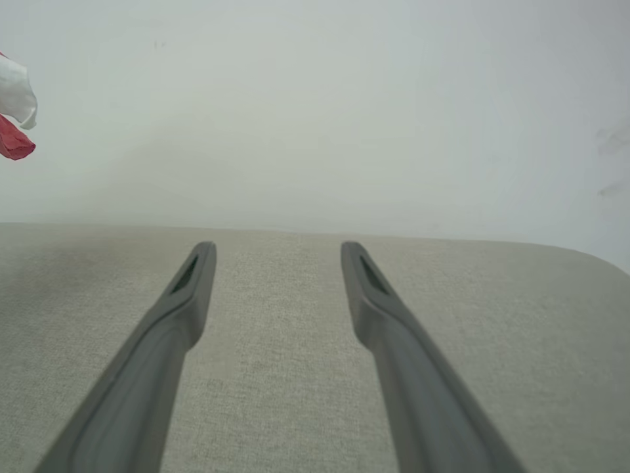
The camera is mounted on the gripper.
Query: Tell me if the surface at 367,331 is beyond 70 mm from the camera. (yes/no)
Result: yes
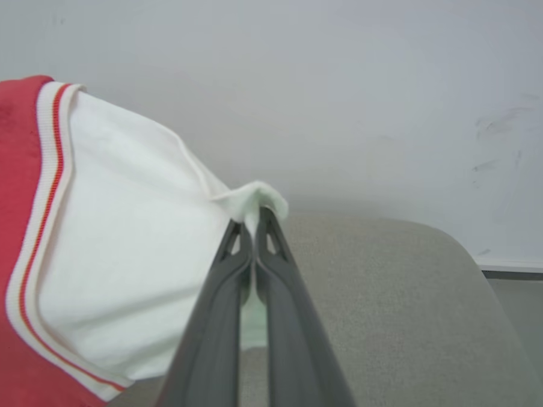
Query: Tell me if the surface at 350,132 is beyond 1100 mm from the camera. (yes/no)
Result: no
